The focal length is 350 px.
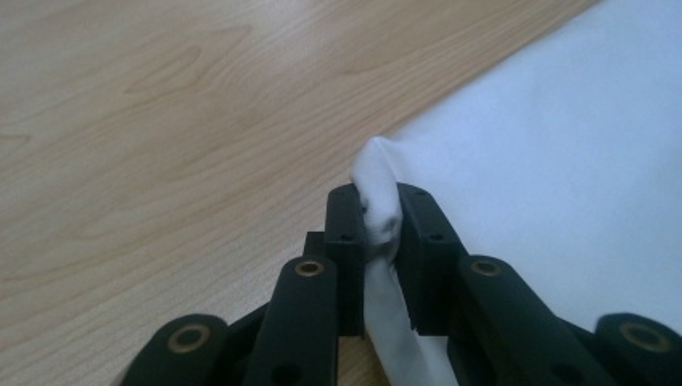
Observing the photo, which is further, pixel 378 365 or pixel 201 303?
pixel 201 303

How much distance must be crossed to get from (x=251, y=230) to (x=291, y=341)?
69 mm

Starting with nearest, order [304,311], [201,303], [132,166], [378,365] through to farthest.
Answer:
[304,311], [378,365], [201,303], [132,166]

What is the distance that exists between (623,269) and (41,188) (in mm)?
189

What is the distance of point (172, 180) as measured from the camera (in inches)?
4.96

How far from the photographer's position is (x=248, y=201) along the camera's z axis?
123 mm

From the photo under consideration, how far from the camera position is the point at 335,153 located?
0.133 m

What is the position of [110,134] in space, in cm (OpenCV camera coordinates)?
(-8.9, -2.3, 13.4)

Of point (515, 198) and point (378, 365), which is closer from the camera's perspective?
point (378, 365)

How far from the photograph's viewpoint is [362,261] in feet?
0.258

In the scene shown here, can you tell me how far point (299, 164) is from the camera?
131mm

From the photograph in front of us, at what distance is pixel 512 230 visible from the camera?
0.340 ft

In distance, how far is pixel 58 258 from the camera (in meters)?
0.113

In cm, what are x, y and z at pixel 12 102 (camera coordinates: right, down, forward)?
(-13.2, -3.6, 13.9)

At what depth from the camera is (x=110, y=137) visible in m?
0.133

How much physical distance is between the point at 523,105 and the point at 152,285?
0.149 metres

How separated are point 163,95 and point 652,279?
178 mm

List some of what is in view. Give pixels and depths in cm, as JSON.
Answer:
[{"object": "cloth", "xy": [554, 161], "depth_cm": 12.1}]
